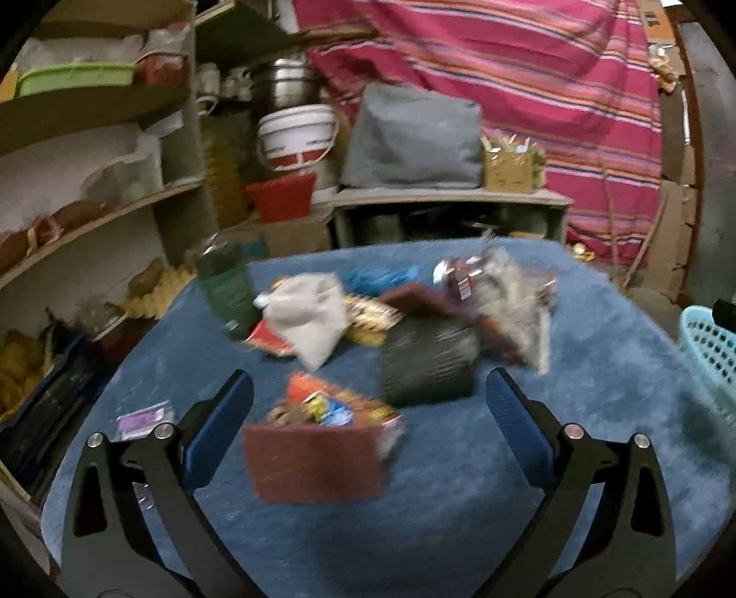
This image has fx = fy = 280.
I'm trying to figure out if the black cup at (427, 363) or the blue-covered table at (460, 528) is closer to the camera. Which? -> The blue-covered table
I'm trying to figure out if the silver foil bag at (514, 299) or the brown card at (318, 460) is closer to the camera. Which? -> The brown card
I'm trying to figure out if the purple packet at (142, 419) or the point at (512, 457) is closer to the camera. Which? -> The point at (512, 457)
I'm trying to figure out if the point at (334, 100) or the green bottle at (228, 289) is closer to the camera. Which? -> The green bottle at (228, 289)
